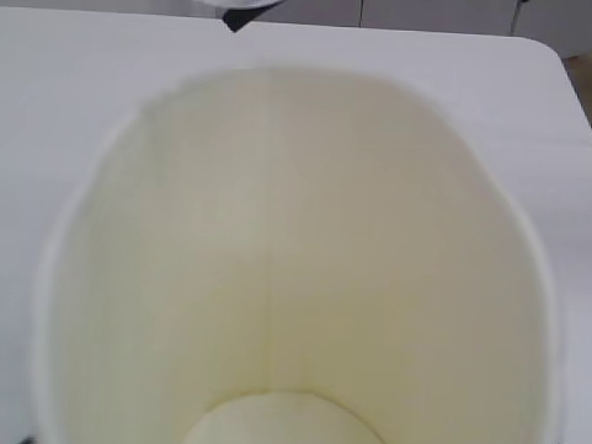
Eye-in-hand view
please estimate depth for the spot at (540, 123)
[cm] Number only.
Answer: 37.6
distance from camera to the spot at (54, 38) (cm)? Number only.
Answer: 44.9
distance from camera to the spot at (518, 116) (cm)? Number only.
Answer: 38.3
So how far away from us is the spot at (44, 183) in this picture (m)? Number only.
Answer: 0.325
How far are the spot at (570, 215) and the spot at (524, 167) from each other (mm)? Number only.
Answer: 41
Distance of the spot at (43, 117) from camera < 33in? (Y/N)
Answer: Y.
